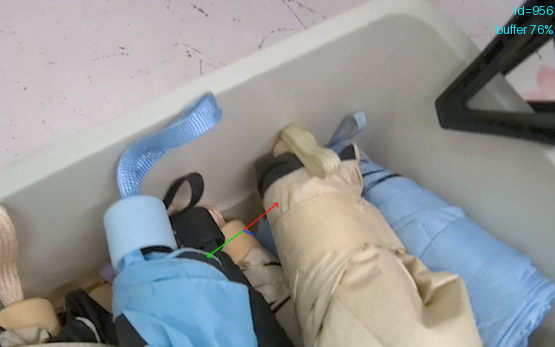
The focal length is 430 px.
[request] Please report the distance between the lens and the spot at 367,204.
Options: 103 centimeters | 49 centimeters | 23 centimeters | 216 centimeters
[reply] 23 centimeters
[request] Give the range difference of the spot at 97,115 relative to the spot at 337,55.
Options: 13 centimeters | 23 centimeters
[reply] 13 centimeters
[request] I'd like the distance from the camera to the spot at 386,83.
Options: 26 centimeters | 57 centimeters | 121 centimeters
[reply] 26 centimeters
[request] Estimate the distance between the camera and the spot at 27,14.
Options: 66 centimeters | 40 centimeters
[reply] 40 centimeters
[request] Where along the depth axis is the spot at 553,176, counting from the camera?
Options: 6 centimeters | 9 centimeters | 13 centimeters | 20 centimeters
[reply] 20 centimeters
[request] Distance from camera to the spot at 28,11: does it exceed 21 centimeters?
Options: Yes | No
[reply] Yes
